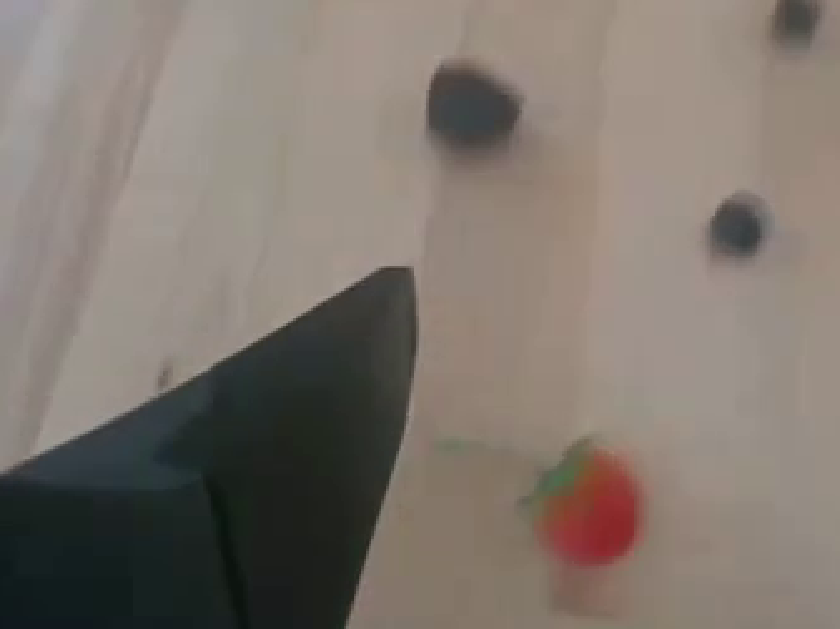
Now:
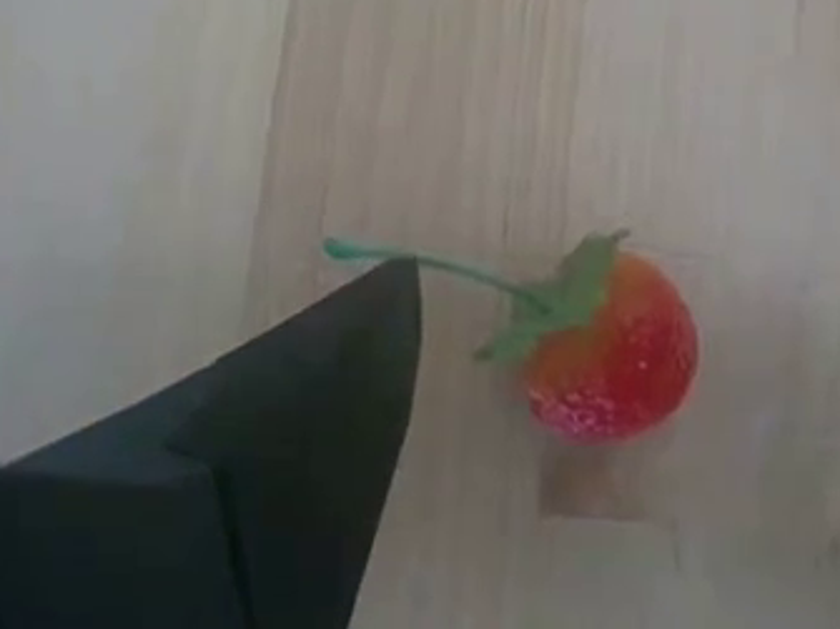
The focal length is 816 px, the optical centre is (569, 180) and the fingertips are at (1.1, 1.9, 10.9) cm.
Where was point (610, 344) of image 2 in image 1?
[588, 505]
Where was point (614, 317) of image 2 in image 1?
[591, 489]
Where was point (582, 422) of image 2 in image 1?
[573, 552]
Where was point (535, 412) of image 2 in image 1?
[545, 544]
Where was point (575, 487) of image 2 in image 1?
[576, 595]
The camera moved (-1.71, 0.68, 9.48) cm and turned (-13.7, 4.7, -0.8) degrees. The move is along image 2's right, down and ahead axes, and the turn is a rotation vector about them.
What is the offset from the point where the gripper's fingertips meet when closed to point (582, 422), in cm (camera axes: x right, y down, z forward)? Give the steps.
Match in image 1: (573, 552)
Lens distortion: small
Corrected for the turn = (573, 552) rotated by (13.7, -4.7, 0.8) degrees = (504, 336)
Parallax in y = 336 - 422 = -86 px
Pixels from centre = 336 - 180 = 156 px
Depth = (focal length * move down - pixels from centre * move ahead) / parallax = (816 * 0.68 - 156 * 9.48) / (-86) = (554.88 - 1478.88) / (-86) = -924 / (-86) = 10.7 cm
Right of the camera = (x - centre x) * depth / focal length = (582 - 569) * 10.7 / 816 = 0.2 cm
Down from the camera = (y - centre y) * depth / focal length = (422 - 180) * 10.7 / 816 = 3.2 cm
From the fingertips = (right, down, depth) - fingertips = (0.2, 3.2, 10.7) - (1.1, 1.9, 10.9) = (-0.9, 1.3, -0.2) cm
Would the fingertips close on that exact spot? maybe
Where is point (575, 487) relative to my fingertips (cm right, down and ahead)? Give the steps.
Match in image 1: (576, 595)
Lens distortion: small
Corrected for the turn = (576, 595) rotated by (13.7, -4.7, 0.8) degrees = (507, 373)
Parallax in y = 373 - 487 = -114 px
Pixels from centre = 373 - 180 = 193 px
Depth = (focal length * move down - pixels from centre * move ahead) / parallax = (816 * 0.68 - 193 * 9.48) / (-114) = (554.88 - 1829.64) / (-114) = -1274.76 / (-114) = 11.2 cm
Right of the camera = (x - centre x) * depth / focal length = (575 - 569) * 11.2 / 816 = 0.1 cm
Down from the camera = (y - centre y) * depth / focal length = (487 - 180) * 11.2 / 816 = 4.2 cm
From the fingertips = (right, down, depth) - fingertips = (0.1, 4.2, 11.2) - (1.1, 1.9, 10.9) = (-1.0, 2.3, 0.3) cm
Would the fingertips close on that exact spot? no
